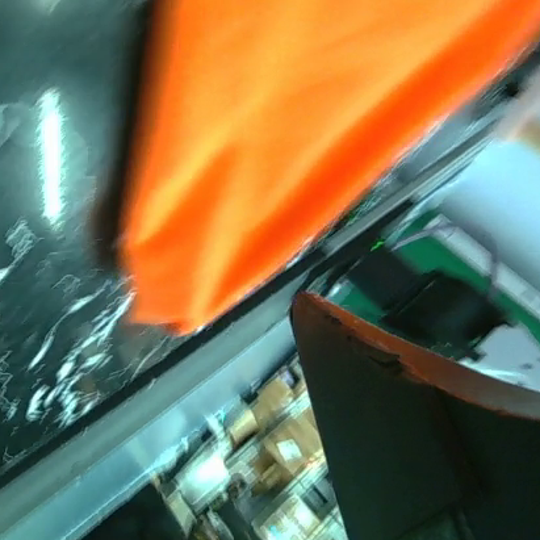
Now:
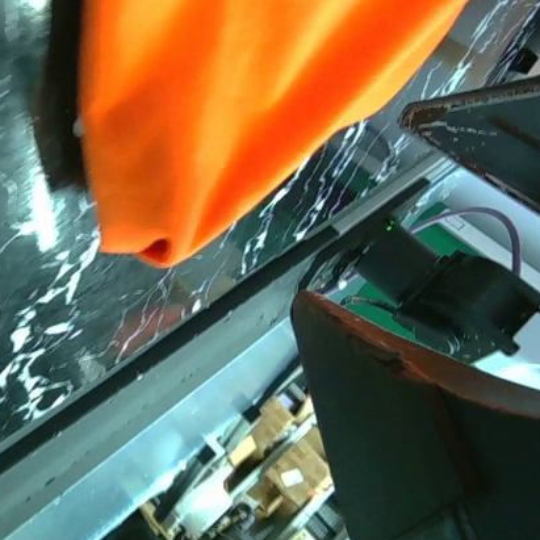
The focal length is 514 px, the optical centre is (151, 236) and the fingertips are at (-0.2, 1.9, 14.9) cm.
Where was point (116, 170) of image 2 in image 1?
[147, 277]
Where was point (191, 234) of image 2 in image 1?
[201, 313]
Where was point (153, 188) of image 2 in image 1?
[174, 288]
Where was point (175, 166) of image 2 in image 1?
[190, 274]
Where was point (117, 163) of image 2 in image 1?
[148, 274]
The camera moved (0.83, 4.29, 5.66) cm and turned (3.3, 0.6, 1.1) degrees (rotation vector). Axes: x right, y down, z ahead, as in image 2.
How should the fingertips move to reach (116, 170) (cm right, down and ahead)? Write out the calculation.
In image 1: (147, 277)
Lens distortion: small
Corrected for the turn = (147, 277) rotated by (-3.3, -0.6, -1.1) degrees = (143, 307)
Shift in y = 307 − 170 = 137 px
Pixels from centre = 307 − 236 = 71 px
Depth = (focal length × move down − pixels from centre × move ahead) / shift = (514 × 4.29 − 71 × 5.66) / 137 = (2205.06 − 401.86) / 137 = 1803.2 / 137 = 13.2 cm
Right of the camera = (x − centre x) × depth / focal length = (116 − 151) × 13.2 / 514 = -0.9 cm
Down from the camera = (y − centre y) × depth / focal length = (170 − 236) × 13.2 / 514 = -1.7 cm
Offset = (right, down, depth) − fingertips = (-0.9, -1.7, 13.2) − (-0.2, 1.9, 14.9) = (-0.7, -3.6, -1.7) cm
Would closing now pinch that exact spot? no
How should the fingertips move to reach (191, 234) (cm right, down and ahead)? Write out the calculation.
In image 1: (201, 313)
Lens distortion: small
Corrected for the turn = (201, 313) rotated by (-3.3, -0.6, -1.1) degrees = (198, 343)
Shift in y = 343 − 234 = 109 px
Pixels from centre = 343 − 236 = 107 px
Depth = (focal length × move down − pixels from centre × move ahead) / shift = (514 × 4.29 − 107 × 5.66) / 109 = (2205.06 − 605.62) / 109 = 1599.44 / 109 = 14.7 cm
Right of the camera = (x − centre x) × depth / focal length = (191 − 151) × 14.7 / 514 = 1.1 cm
Down from the camera = (y − centre y) × depth / focal length = (234 − 236) × 14.7 / 514 = -0.1 cm
Offset = (right, down, depth) − fingertips = (1.1, -0.1, 14.7) − (-0.2, 1.9, 14.9) = (1.3, -2.0, -0.2) cm
Would closing now pinch that exact spot? maybe
